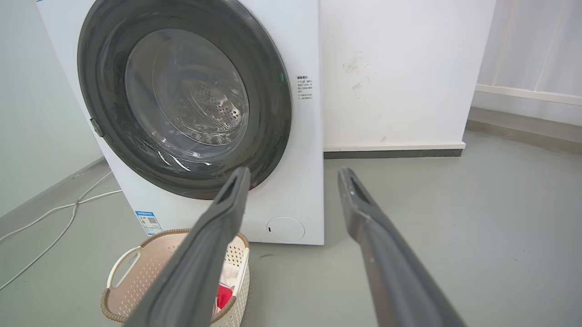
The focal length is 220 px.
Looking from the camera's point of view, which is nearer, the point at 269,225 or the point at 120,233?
the point at 269,225

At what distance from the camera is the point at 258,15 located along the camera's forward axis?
0.40m

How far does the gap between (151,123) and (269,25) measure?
15.53 inches

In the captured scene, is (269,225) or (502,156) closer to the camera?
(269,225)

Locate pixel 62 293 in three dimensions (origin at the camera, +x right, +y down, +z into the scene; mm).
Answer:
(-688, 401, 633)

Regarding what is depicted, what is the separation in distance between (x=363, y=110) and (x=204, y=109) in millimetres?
744

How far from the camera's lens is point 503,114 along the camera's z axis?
1298 millimetres

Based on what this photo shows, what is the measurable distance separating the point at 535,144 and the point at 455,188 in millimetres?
655

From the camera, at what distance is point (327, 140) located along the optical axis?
1.14 metres

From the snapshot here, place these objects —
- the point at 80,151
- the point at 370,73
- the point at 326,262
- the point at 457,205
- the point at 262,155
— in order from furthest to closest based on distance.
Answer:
the point at 80,151
the point at 370,73
the point at 457,205
the point at 326,262
the point at 262,155

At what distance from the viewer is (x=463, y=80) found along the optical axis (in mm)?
921

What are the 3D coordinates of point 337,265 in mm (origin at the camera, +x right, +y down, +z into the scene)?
(138, 304, 645)

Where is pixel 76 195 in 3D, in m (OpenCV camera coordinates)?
(-1.093, 0.180, 1.106)

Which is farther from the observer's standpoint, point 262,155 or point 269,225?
point 269,225

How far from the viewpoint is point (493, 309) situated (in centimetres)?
49.4

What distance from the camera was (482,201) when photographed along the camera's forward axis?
0.80 m

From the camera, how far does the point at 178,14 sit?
1.305ft

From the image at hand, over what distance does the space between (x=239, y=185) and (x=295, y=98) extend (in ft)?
1.29

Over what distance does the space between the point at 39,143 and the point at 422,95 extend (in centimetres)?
176.8

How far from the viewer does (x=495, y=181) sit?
88.6 centimetres

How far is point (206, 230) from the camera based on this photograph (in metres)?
0.07

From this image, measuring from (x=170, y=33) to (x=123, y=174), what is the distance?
426mm

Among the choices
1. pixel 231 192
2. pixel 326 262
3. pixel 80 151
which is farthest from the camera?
pixel 80 151
